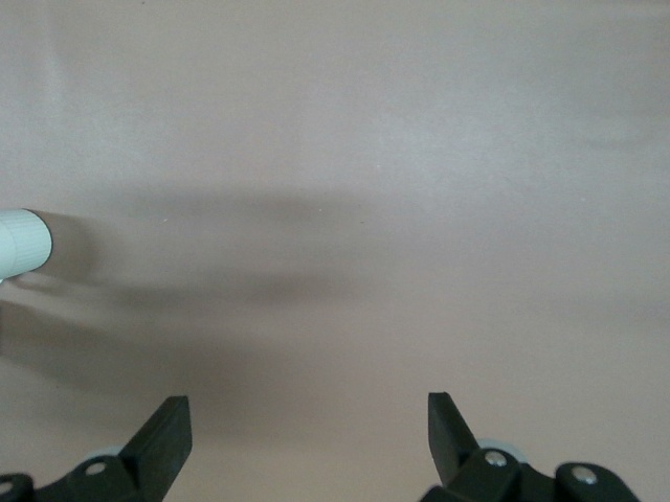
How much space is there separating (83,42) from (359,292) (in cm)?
42.0

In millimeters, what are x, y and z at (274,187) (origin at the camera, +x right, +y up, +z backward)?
(-72, 74, -462)

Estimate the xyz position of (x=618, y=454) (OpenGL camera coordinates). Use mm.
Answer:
(343, -247, -491)

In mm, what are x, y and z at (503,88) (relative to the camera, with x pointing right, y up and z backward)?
(174, 173, -422)

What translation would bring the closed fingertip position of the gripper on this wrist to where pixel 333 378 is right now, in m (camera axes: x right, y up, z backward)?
(0.006, -0.096, -0.339)

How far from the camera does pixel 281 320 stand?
0.494 m

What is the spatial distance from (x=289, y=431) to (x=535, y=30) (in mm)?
541

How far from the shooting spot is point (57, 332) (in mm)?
523

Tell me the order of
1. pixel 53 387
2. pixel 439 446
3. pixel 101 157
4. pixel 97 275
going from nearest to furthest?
pixel 439 446 → pixel 101 157 → pixel 97 275 → pixel 53 387

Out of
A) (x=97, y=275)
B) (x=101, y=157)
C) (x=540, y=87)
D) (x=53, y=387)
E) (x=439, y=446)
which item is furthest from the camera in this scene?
(x=53, y=387)

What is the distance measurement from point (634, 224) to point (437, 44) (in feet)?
0.949

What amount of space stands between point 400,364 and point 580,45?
396mm

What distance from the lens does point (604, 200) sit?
435 mm

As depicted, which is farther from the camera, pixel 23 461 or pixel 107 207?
pixel 23 461

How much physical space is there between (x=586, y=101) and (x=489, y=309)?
0.243 m

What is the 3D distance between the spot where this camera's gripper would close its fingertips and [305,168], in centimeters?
33.1

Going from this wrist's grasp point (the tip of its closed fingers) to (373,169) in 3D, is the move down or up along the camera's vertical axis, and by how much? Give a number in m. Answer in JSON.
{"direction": "up", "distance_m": 0.151}

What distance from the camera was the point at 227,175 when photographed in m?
0.464

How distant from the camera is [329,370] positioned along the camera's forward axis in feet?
1.645

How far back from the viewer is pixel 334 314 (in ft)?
1.595

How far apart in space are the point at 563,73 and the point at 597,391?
36.5 cm

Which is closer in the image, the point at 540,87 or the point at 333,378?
the point at 540,87

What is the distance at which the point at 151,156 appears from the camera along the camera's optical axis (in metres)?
0.467

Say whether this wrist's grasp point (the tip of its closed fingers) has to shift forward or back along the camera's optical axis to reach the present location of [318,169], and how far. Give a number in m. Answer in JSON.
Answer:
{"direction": "forward", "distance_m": 0.290}

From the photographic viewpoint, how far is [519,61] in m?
0.415

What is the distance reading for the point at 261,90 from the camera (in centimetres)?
44.2

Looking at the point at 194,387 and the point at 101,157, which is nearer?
the point at 101,157
